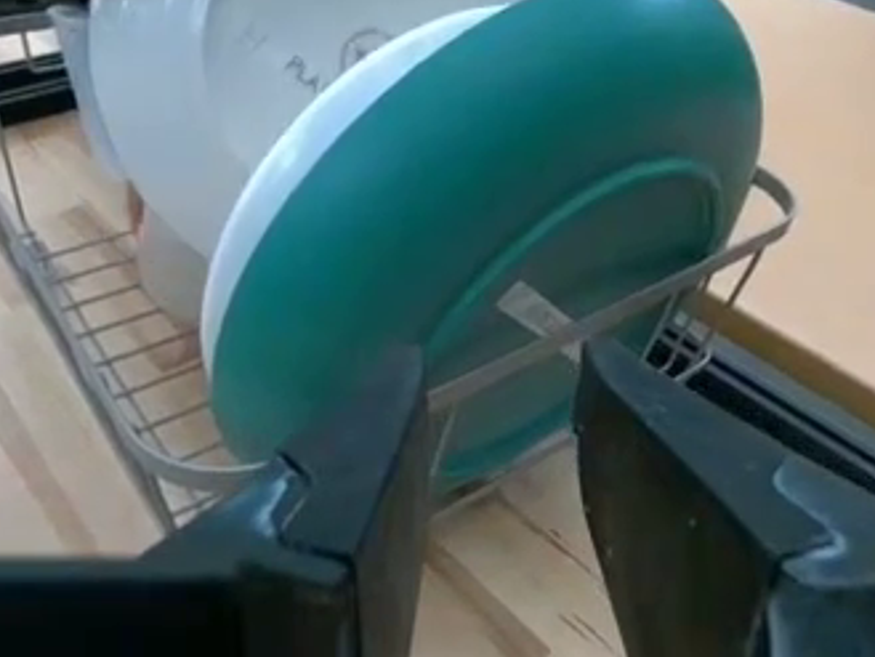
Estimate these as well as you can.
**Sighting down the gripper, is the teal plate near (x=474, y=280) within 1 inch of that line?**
no

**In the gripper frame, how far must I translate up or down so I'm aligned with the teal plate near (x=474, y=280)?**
1.7 inches down

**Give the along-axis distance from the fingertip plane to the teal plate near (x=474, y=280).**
5.7 inches

